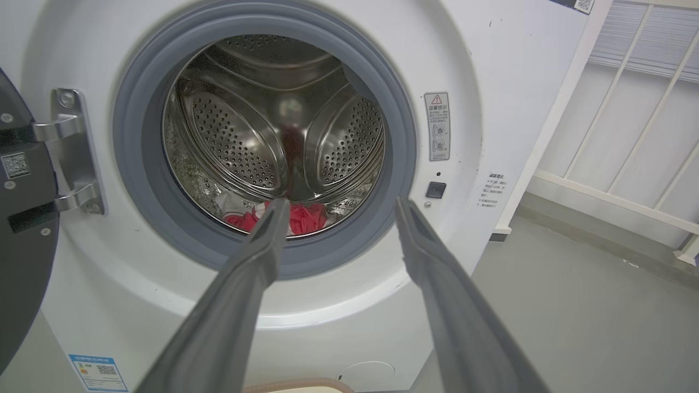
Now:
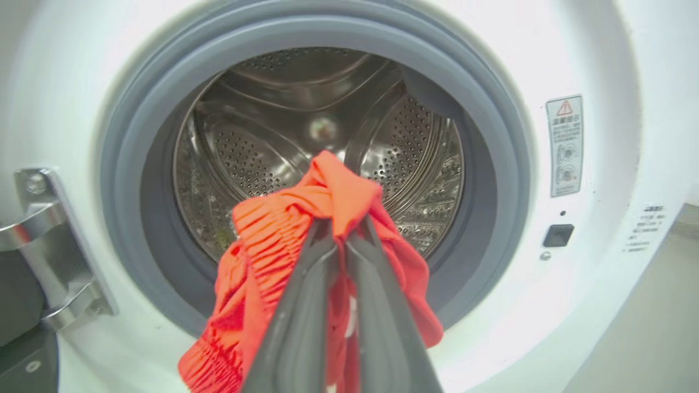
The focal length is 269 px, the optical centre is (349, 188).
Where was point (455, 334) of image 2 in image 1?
[365, 262]
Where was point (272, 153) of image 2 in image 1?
[244, 124]
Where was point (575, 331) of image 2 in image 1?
hidden
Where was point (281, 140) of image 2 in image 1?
[254, 112]
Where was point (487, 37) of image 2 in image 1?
[386, 47]
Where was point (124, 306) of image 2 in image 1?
[114, 208]
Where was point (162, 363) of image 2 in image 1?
[135, 264]
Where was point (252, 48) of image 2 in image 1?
[237, 31]
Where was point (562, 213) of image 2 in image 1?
[438, 173]
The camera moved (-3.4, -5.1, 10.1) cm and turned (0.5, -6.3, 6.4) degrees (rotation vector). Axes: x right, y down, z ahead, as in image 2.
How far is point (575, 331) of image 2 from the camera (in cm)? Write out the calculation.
In image 1: hidden, so can't triangulate
Depth ~ 26.5 cm
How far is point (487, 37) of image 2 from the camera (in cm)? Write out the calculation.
In image 1: (386, 47)
Lens distortion: small
With the camera's turn undone = (386, 47) rotated by (-0.5, 6.3, -6.4) degrees = (400, 43)
Disparity in x = 400 - 487 = -87 px
Pixels from centre = 400 - 349 = 51 px
Depth = (focal length * move right - pixels from centre * move ahead) / disparity = (269 * (-3.4) - 51 * 10.1) / (-87) = (-914.6 - 515.1) / (-87) = -1429.7 / (-87) = 16.4 cm
